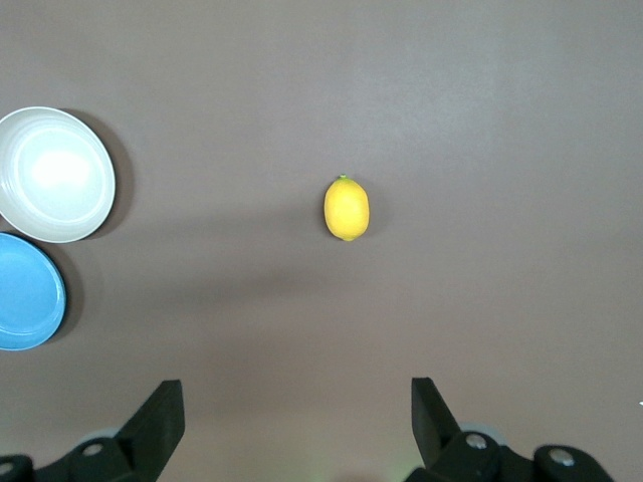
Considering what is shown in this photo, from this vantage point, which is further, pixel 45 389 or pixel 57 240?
pixel 45 389

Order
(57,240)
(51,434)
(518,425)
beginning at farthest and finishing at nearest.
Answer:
1. (51,434)
2. (518,425)
3. (57,240)

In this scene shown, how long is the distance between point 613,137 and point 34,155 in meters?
0.832

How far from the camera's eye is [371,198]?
56.9 centimetres

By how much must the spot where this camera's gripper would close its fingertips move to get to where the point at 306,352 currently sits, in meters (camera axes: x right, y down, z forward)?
(-0.017, 0.118, 0.462)

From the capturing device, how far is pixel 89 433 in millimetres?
679

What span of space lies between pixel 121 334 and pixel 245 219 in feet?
0.954

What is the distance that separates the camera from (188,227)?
1.945 ft

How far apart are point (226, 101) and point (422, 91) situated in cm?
27.5

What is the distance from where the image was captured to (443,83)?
53.1cm

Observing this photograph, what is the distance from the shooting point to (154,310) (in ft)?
2.048

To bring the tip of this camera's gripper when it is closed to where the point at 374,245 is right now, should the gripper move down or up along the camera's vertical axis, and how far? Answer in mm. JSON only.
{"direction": "up", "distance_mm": 55}

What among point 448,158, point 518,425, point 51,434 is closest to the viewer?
point 448,158

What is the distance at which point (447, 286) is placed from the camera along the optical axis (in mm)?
591

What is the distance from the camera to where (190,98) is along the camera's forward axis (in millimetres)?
553

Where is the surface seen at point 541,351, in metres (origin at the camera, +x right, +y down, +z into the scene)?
(0.340, 0.172, 0.604)

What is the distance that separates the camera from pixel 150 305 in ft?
2.044

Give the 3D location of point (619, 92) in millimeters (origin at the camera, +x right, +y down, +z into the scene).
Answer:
(400, -203, 522)

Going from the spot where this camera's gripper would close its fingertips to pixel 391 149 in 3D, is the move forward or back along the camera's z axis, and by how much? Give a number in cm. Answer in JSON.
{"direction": "forward", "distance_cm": 38.9}

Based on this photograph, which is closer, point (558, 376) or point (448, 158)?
point (448, 158)

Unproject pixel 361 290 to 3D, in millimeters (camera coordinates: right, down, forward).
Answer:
(57, 74, 599)

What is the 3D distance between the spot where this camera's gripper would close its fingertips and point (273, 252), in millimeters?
437

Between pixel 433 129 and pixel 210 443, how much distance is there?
631mm

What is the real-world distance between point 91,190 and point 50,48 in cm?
20.4

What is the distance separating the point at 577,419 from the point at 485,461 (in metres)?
0.688

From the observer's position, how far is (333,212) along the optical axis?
0.525 m
